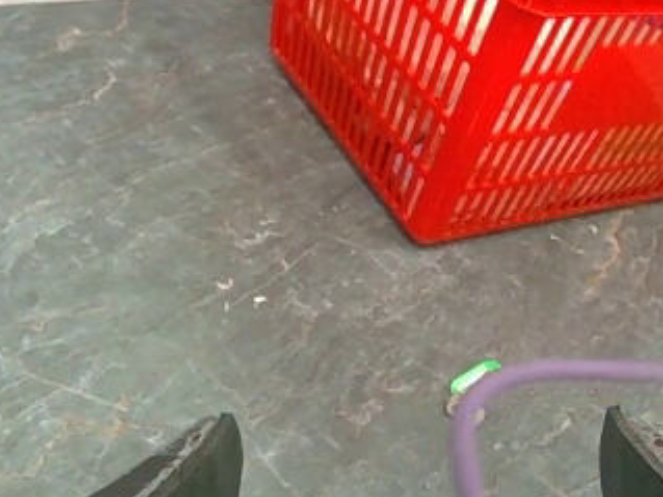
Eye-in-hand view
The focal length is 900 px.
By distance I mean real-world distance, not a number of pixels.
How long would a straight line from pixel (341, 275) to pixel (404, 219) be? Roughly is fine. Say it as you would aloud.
Seven centimetres
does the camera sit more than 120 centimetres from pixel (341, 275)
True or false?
False
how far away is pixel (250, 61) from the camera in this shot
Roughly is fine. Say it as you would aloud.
Seventy-nine centimetres
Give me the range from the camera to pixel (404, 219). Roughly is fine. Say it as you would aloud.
Sixty-seven centimetres
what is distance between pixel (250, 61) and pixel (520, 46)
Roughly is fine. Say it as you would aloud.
Thirty-three centimetres
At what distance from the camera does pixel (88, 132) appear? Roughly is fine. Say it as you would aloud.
Sixty-seven centimetres
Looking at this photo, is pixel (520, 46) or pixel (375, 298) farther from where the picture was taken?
Pixel (375, 298)
